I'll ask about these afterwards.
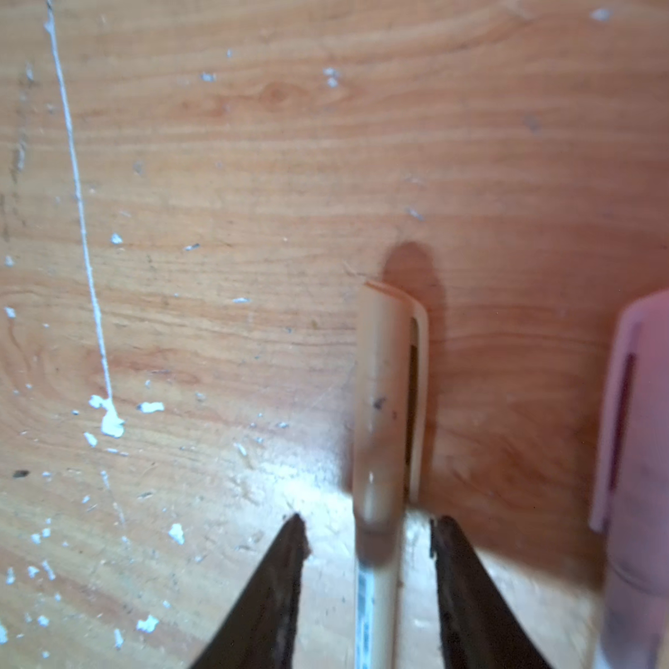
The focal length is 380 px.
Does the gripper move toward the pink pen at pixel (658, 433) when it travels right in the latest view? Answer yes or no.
yes
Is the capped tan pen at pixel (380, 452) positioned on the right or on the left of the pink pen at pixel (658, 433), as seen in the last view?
left
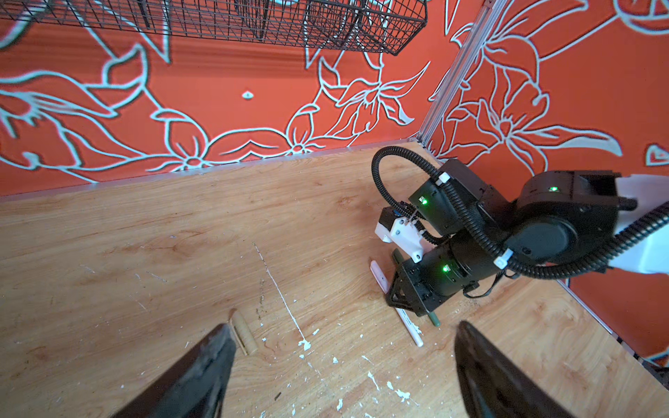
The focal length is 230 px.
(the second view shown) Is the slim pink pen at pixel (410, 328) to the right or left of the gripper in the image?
right
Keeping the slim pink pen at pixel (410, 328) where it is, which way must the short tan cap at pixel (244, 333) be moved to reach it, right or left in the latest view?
right
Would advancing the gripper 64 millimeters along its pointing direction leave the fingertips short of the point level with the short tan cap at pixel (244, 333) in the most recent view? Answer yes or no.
yes
